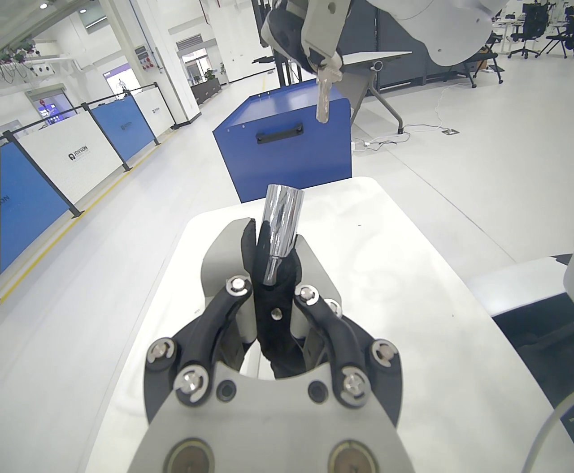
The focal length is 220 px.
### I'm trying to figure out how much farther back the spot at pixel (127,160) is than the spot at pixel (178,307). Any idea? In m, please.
3.50

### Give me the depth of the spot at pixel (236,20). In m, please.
5.20

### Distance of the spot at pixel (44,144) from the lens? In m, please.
2.45

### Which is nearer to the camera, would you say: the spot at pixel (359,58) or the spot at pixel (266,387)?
spot at pixel (266,387)

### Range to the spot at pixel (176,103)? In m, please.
5.30

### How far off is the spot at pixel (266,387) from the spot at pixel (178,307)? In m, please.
0.41

